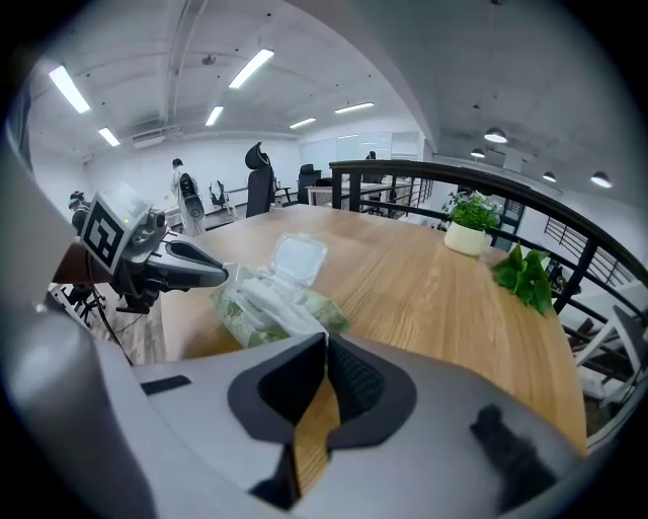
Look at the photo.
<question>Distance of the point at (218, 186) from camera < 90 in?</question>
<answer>no</answer>
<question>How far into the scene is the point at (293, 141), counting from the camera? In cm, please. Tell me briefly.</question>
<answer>Measured from the camera, the point at (293, 141) is 531.4 cm away.</answer>
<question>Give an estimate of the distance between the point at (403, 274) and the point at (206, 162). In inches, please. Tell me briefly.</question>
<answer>The Euclidean distance from the point at (403, 274) to the point at (206, 162) measures 238.6 in.</answer>
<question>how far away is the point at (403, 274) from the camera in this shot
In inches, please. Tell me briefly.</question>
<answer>The point at (403, 274) appears at a camera distance of 12.2 in.</answer>
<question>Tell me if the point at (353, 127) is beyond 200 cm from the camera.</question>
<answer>yes</answer>
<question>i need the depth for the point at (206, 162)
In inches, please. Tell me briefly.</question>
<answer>From the lens, the point at (206, 162) is about 142.6 in away.</answer>
